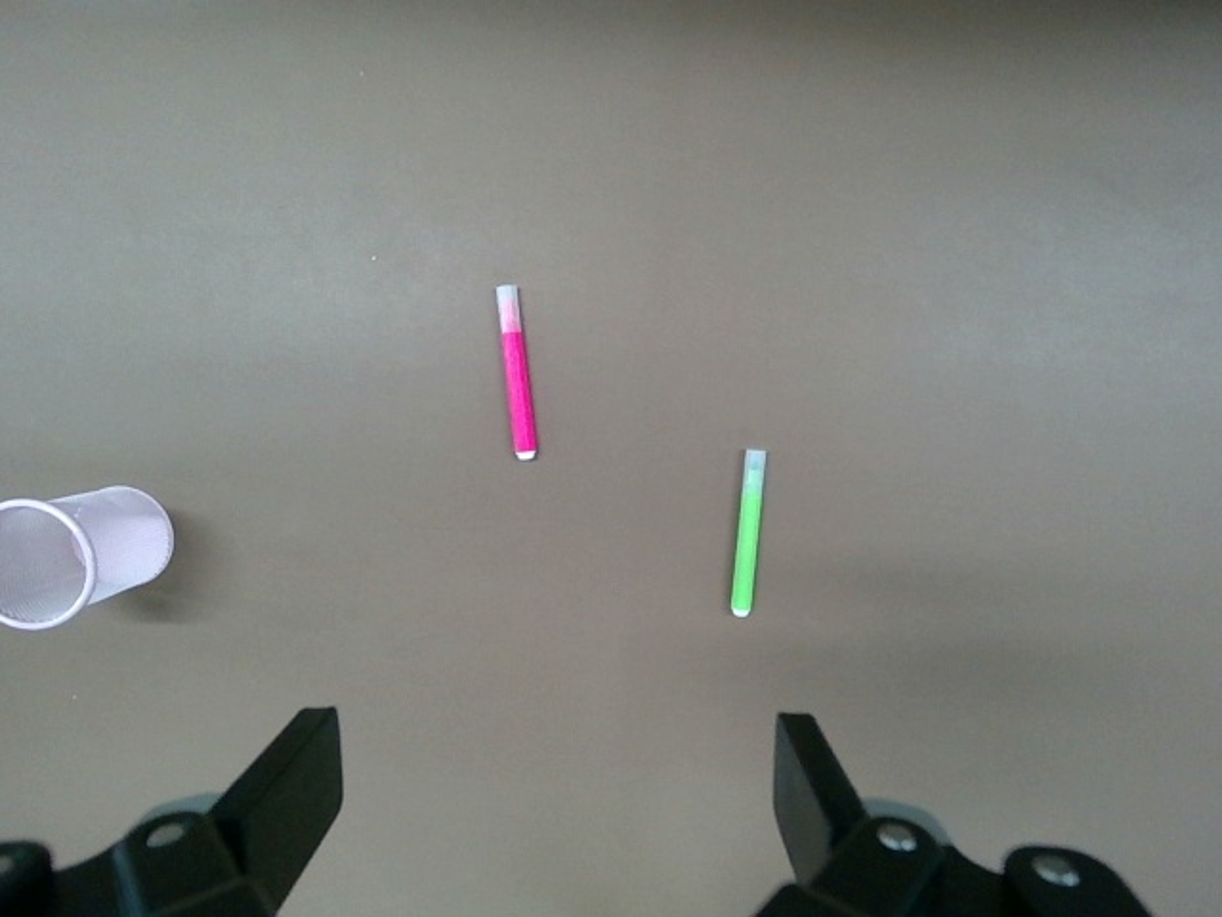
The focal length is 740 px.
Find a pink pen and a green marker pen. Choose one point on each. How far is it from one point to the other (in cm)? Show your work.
Pink pen: at (506, 295), depth ≈ 55.8 cm
Green marker pen: at (753, 469), depth ≈ 57.1 cm
Gap in the image plane ≈ 22.9 cm
Depth gap = 57.1 - 55.8 = 1.3 cm
Distance = √(gap in the image plane² + depth gap²) = √(22.9² + 1.3²) = 22.9 cm
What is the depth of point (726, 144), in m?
0.549
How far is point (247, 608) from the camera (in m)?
0.599
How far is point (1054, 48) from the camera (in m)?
0.536
